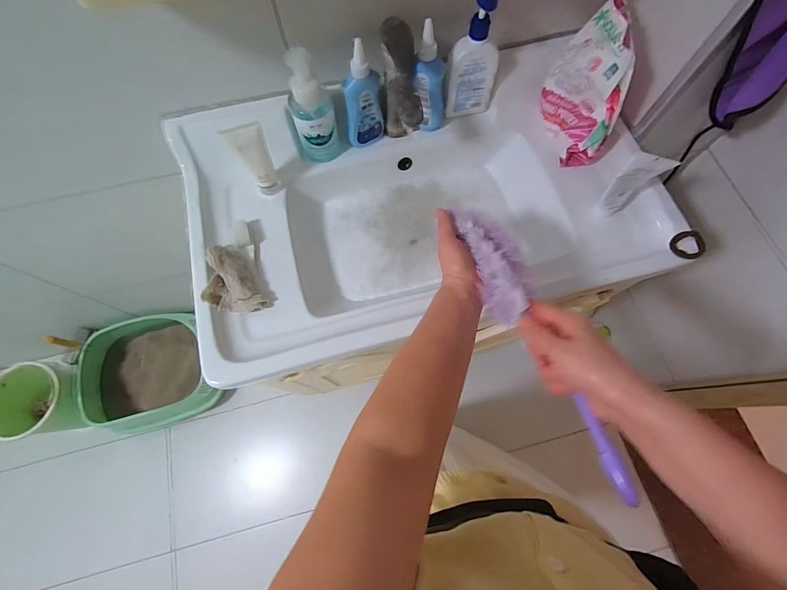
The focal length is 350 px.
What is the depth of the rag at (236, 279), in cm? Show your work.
Opposite edges: (201, 298), (269, 298)
Real size ≈ 11.0 cm
Size in pixels = 269 - 201 = 68 px
Distance from the camera = focal length * real size / size in pixels = 350 * 11.0 / 68 = 56.6 cm
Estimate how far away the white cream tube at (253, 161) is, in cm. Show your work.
Opposite edges: (234, 126), (280, 190)
Real size ≈ 12.9 cm
Size in pixels = sqrt((280 - 234)^2 + (190 - 126)^2) = 79 px
Distance from the camera = focal length * real size / size in pixels = 350 * 12.9 / 79 = 57.2 cm
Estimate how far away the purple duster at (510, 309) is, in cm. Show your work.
Opposite edges: (480, 212), (628, 506)
Real size ≈ 34.9 cm
Size in pixels = sqrt((628 - 480)^2 + (506 - 212)^2) = 329 px
Distance from the camera = focal length * real size / size in pixels = 350 * 34.9 / 329 = 37.1 cm
